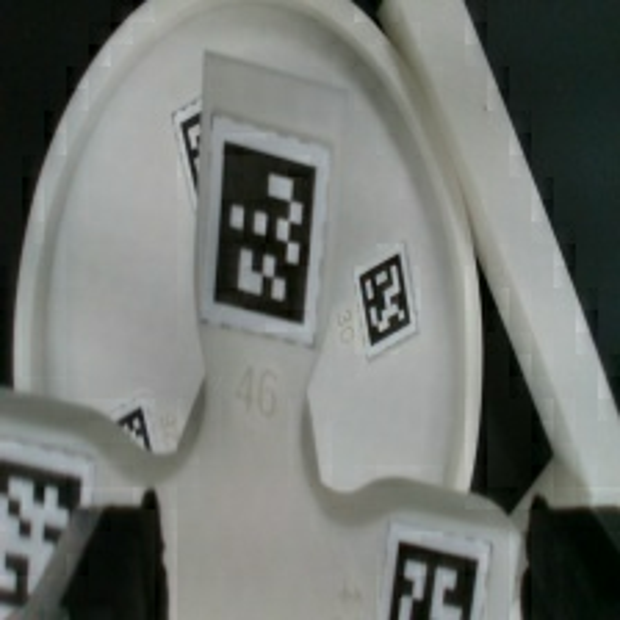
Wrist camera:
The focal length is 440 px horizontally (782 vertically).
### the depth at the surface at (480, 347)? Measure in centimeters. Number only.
19.9

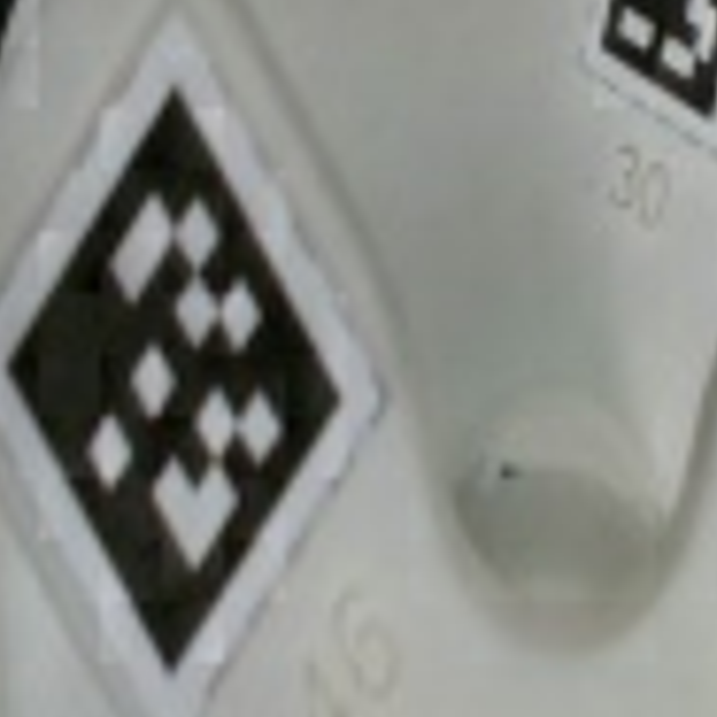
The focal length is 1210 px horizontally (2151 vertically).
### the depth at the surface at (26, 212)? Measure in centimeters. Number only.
10.3

